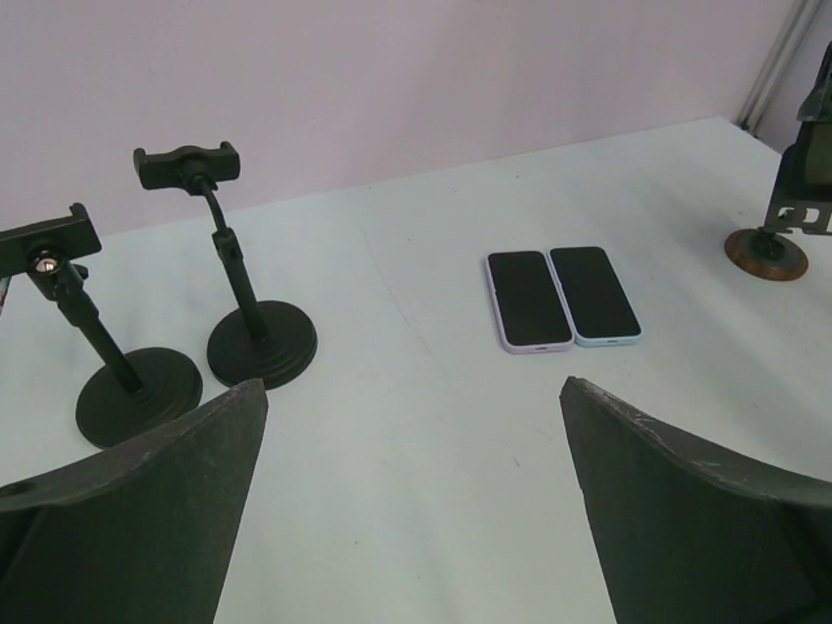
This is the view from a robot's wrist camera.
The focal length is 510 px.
[request] whats the distance to the black phone at pixel x=605, y=319 from the gripper fingers
Use inches. Round it.
[reply] 18 inches
[request] I'm aiming for the phone stand at pixel x=267, y=338: left or right from here?
[reply] Left
[request] Along the line the hand is pointing, how far ahead of the fingertips does the phone stand at pixel x=267, y=338 lie in inches? Round it.
[reply] 9 inches
